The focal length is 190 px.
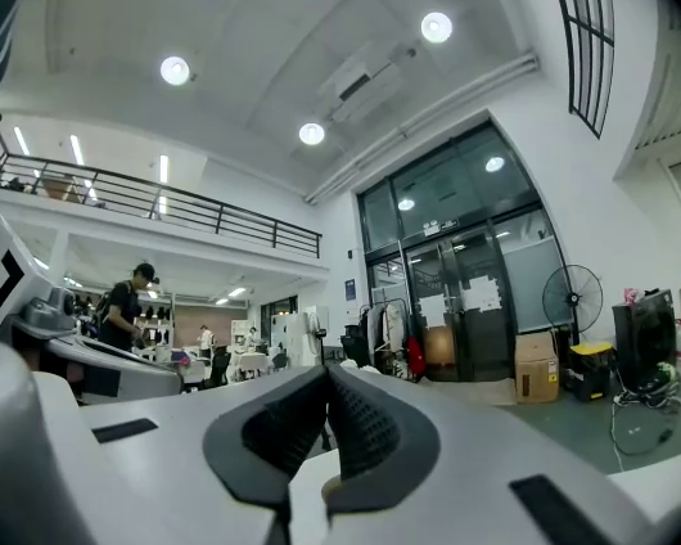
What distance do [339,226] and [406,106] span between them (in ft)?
11.949

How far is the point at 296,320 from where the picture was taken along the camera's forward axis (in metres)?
5.166

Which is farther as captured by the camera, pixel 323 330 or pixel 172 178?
pixel 172 178

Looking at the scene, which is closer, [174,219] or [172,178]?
[174,219]

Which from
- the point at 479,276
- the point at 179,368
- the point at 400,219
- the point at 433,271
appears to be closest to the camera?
the point at 179,368

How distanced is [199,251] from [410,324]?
14.268 feet

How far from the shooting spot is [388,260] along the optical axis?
4544mm

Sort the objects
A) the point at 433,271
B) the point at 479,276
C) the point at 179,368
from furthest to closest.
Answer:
the point at 433,271 > the point at 479,276 > the point at 179,368

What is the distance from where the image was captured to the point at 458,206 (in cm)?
350.6

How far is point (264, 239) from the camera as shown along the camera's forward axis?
448.7cm

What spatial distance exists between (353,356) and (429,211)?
3.313 meters

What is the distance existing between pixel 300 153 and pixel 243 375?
6815mm

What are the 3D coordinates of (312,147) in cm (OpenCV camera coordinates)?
(-77.6, -370.2, 514.1)

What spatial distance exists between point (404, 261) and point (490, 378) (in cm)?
274.5

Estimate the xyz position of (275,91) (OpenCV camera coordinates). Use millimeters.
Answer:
(-1518, -4427, 3598)

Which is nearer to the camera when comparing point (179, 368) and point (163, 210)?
point (179, 368)

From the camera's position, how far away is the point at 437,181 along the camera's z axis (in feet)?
12.735

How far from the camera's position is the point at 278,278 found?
512.6cm

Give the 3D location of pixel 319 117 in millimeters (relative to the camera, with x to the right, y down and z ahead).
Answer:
(-517, -4163, 4415)

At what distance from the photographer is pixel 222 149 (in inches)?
160.42

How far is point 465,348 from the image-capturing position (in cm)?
301.9

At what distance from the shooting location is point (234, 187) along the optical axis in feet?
14.229

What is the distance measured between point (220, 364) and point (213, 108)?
6.154m
